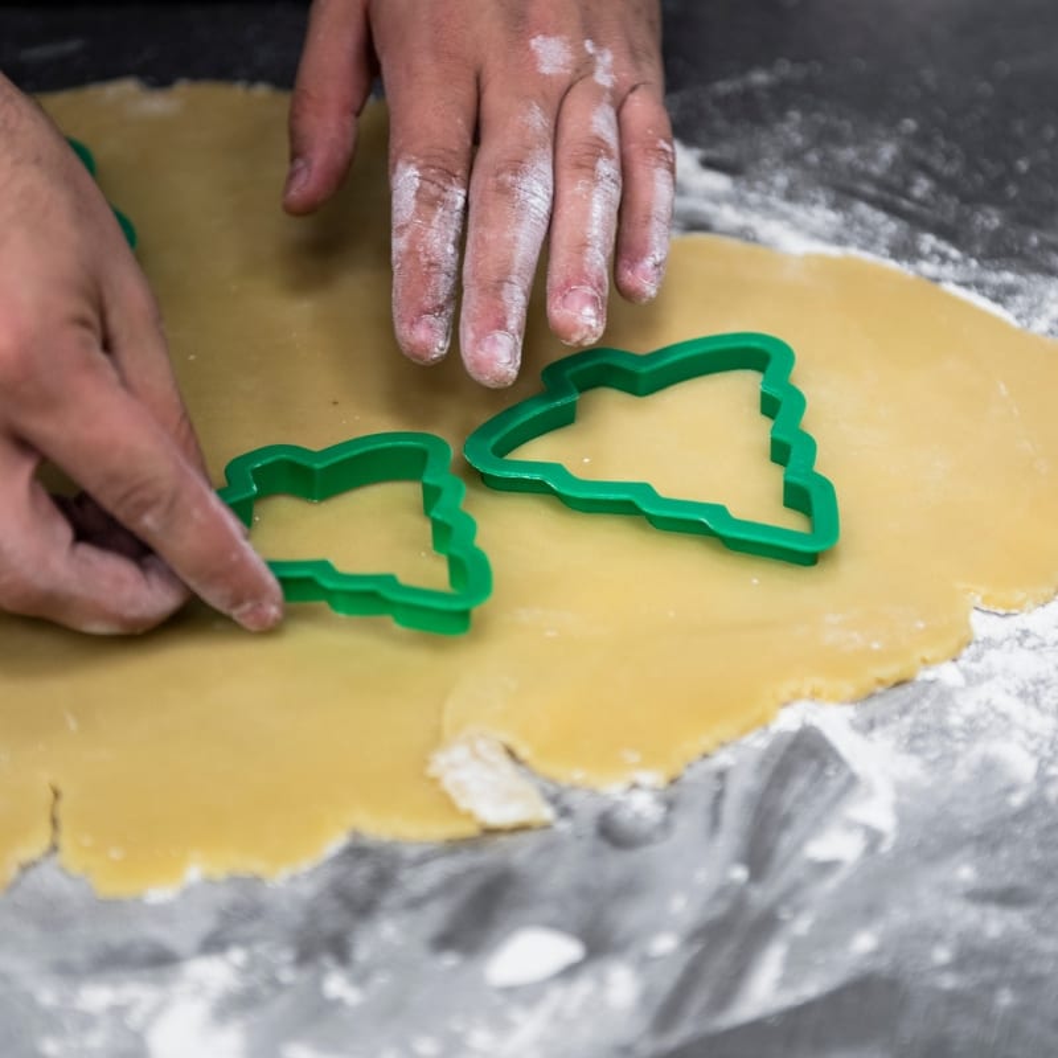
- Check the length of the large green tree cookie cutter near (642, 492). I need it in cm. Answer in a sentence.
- In the real world, the longest dimension of the large green tree cookie cutter near (642, 492) is about 8.8 cm.
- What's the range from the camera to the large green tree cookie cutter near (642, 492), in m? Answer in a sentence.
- Looking through the camera, the large green tree cookie cutter near (642, 492) is about 0.532 m away.
